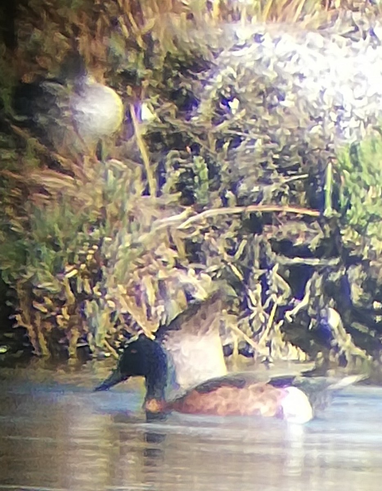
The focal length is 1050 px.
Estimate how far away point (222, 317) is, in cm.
179.0
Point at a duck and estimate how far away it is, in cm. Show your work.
Location: (216, 375)
Opposite edges: (122, 354), (328, 401)
Size in the image = √((328 − 122)² + (401 − 354)²) = 211 px
Physical size ≈ 36.0 cm
Distance = focal length × physical size / size in the image = 1050 × 36.0 / 211 = 179.1 cm
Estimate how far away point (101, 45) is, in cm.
184.8
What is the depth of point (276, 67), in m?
1.82
